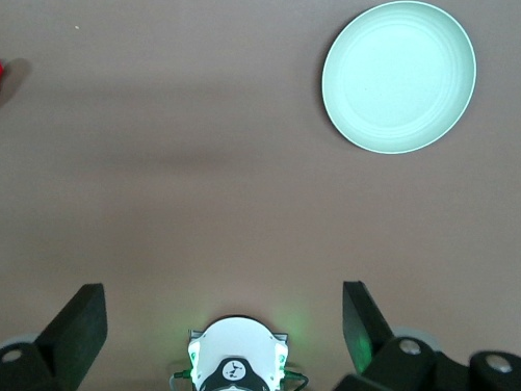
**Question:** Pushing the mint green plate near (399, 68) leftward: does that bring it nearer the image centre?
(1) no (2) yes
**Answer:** 2

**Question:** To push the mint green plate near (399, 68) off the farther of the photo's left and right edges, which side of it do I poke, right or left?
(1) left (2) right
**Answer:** 2

